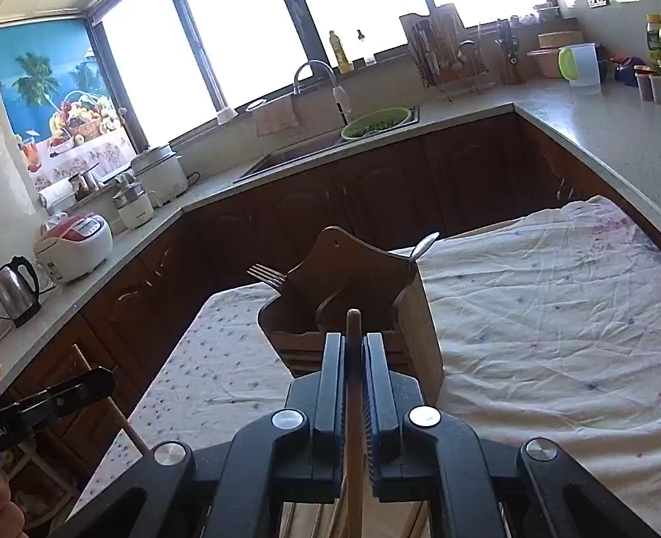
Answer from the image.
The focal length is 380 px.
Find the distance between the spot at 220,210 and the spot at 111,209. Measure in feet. Around 2 feet
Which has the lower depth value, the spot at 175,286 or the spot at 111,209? The spot at 175,286
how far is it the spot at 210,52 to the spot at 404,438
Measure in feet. Around 8 feet
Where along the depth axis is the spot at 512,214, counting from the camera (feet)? Around 4 feet
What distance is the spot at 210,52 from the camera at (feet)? Around 6 feet
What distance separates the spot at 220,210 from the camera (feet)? Around 5 feet
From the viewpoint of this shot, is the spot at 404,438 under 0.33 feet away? Yes
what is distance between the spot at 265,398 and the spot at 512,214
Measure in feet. Around 4 feet
